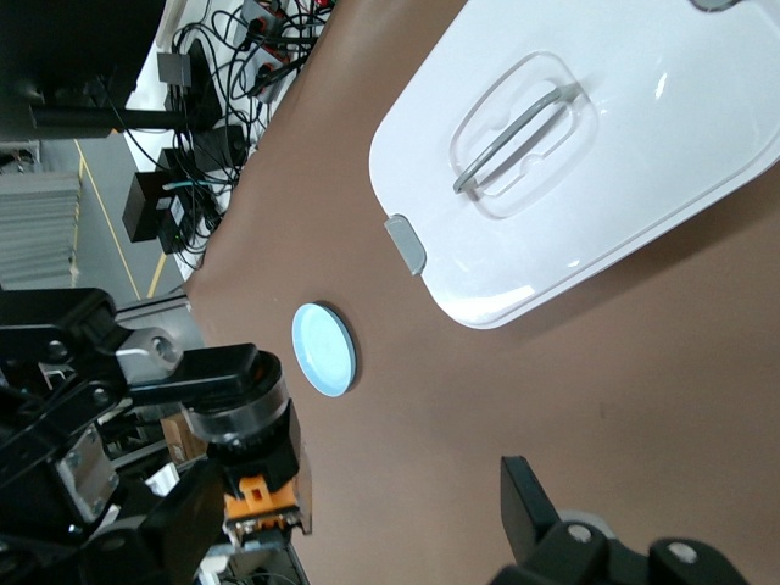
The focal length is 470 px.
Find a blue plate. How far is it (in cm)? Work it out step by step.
Location: (323, 346)
Edge pixels: (309, 304), (339, 395)
Span in the image = sqrt((339 - 309)^2 + (395 - 304)^2) = 96 px
True span ≈ 18.4 cm
Distance from the camera = focal length * true span / span in the image = 470 * 18.4 / 96 = 90.1 cm
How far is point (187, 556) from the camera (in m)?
0.12
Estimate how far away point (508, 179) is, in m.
0.39
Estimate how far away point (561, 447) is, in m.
0.59
